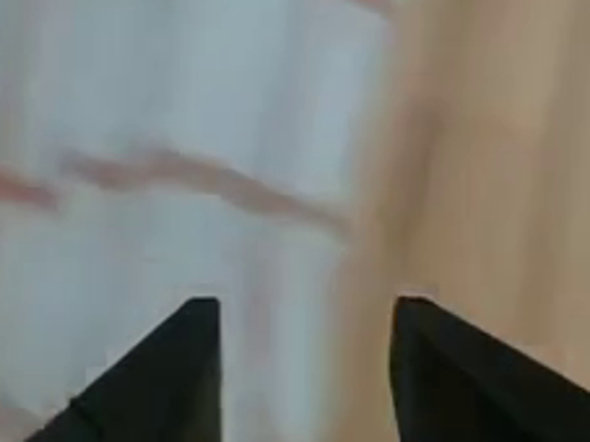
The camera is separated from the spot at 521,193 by 26.4 centimetres.
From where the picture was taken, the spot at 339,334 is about 23.9 centimetres away.
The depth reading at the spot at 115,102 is 21.4 centimetres.
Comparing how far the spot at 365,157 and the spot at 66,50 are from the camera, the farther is the spot at 365,157.
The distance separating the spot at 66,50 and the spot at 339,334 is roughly 10.7 centimetres.
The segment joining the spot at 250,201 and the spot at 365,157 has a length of 3.7 centimetres.
